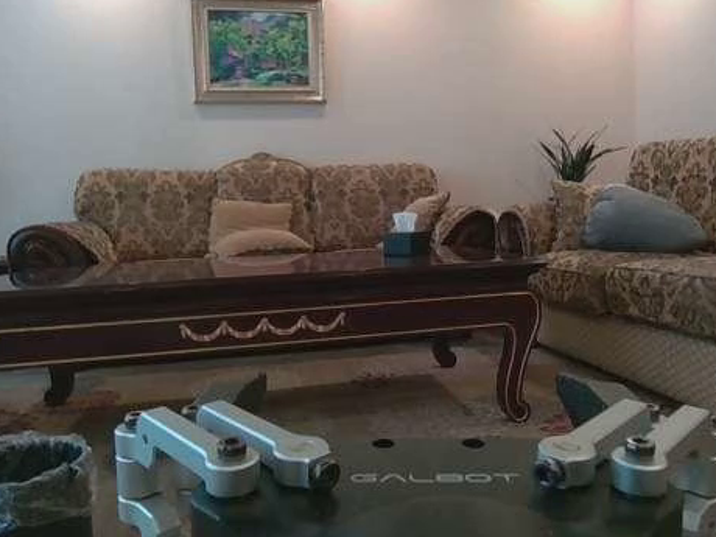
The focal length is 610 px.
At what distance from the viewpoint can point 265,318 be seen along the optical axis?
1731 millimetres

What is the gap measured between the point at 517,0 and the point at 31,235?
3265 millimetres

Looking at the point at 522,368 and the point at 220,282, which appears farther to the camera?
the point at 522,368

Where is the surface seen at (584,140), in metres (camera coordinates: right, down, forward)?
(1.580, -0.892, 4.146)

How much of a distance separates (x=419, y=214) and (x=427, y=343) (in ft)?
2.302

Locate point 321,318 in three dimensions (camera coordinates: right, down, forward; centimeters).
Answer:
(-10.3, 14.1, 176.1)

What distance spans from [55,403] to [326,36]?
2620 mm

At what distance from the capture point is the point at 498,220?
9.863 feet

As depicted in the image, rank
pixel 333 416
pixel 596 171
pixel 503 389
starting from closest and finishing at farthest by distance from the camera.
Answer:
pixel 503 389 → pixel 333 416 → pixel 596 171

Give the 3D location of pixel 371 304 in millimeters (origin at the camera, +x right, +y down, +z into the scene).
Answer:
(40, 103, 1782)

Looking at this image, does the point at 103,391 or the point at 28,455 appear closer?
the point at 28,455

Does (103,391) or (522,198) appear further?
(522,198)

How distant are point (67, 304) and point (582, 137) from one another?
11.720ft

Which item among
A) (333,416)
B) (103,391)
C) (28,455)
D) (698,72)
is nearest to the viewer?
(28,455)

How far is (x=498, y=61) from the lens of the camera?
3994mm

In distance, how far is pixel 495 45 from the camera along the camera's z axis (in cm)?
398.3

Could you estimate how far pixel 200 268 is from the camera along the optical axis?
6.513ft

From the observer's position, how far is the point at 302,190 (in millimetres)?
3574

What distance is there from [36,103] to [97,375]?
1843mm

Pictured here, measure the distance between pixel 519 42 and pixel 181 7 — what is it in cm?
218.2

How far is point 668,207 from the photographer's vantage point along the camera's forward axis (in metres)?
2.363

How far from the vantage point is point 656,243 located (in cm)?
235.8

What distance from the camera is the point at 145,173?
3439mm
